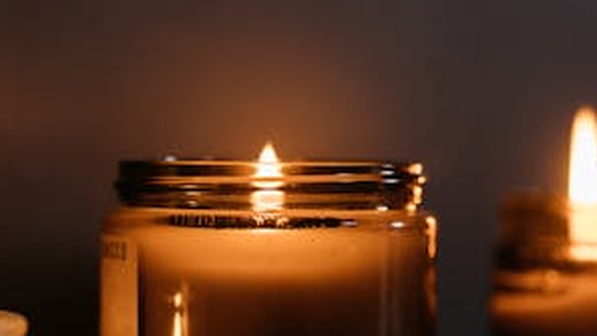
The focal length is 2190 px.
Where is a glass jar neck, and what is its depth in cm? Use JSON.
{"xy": [270, 188], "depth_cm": 49.3}
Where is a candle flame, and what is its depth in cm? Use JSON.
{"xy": [587, 192], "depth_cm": 57.8}
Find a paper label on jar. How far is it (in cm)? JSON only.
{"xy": [119, 314], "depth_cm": 49.7}
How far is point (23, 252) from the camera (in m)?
0.547
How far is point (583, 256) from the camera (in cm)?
57.0
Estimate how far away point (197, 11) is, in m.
0.572
